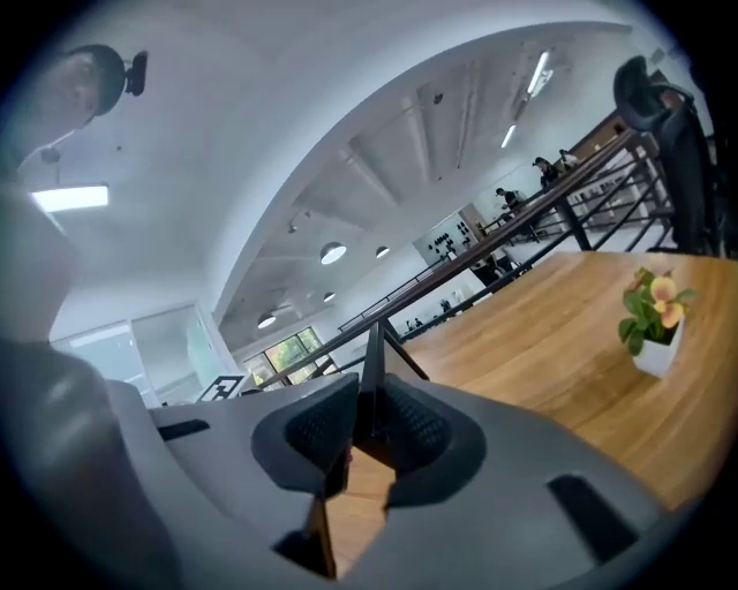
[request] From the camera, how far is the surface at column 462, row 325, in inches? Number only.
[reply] 25.6
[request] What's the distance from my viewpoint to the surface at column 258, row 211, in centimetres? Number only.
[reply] 124.0
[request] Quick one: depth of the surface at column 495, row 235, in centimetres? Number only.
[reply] 74.8
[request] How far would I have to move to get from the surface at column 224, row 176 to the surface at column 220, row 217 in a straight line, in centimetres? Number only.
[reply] 47.5
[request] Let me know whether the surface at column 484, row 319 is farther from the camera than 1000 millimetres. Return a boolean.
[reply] False
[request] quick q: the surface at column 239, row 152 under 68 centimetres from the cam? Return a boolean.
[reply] False
